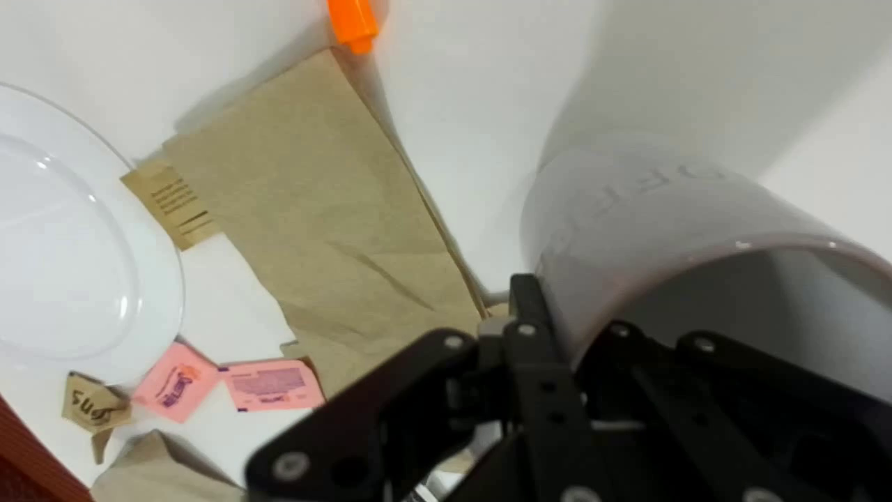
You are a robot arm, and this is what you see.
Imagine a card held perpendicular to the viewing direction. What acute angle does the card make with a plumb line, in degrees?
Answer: 65
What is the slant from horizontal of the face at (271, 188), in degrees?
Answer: 5
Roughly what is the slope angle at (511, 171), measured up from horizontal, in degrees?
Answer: 0
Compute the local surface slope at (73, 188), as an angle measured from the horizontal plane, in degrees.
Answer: 2
